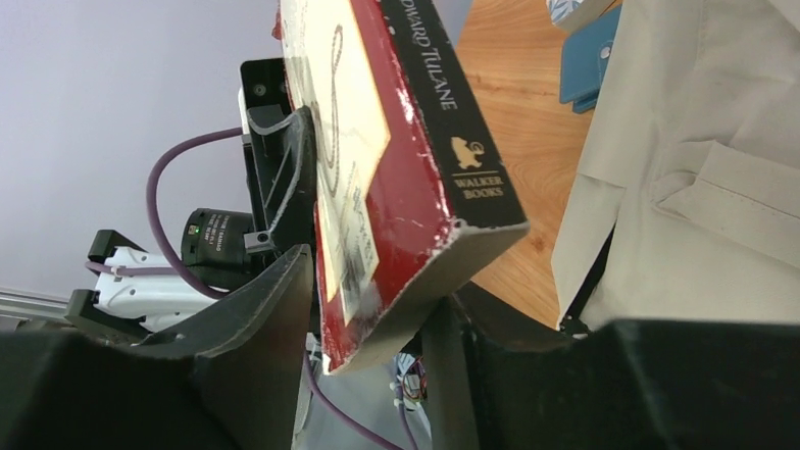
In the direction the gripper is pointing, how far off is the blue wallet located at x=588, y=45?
0.268 m
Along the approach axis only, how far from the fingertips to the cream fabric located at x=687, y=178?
0.074 m
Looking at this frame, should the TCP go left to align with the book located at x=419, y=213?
No
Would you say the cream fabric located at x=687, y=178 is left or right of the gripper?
Right
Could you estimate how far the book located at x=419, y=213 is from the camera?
0.074 m
